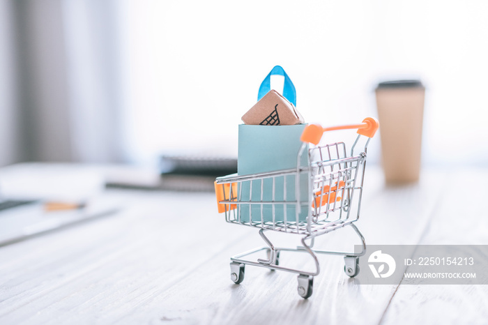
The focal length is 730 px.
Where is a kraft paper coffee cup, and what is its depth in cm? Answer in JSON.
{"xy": [401, 128], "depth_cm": 82.0}
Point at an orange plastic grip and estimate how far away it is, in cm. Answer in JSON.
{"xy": [318, 130], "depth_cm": 40.9}
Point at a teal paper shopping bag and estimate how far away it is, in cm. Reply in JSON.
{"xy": [272, 156], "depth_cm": 44.8}
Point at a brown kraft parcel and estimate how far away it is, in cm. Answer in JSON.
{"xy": [272, 111], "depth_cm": 44.7}
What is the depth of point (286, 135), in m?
0.445
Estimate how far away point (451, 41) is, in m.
0.990
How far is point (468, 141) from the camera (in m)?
1.006
